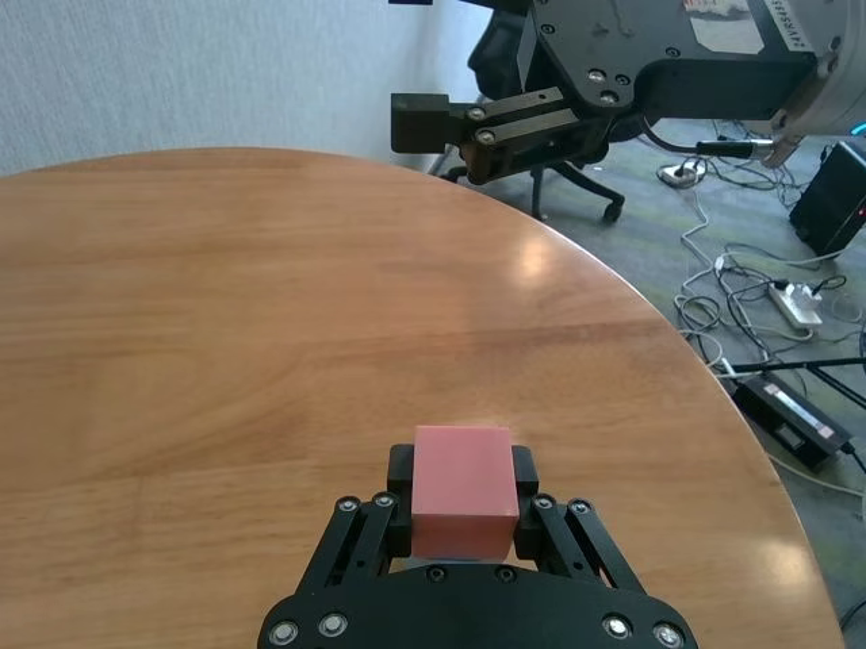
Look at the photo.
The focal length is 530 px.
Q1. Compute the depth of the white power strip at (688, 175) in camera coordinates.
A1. Around 73.6 inches.

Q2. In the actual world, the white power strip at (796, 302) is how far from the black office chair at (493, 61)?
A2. Around 43.5 inches.

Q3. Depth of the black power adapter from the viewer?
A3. Around 43.3 inches.

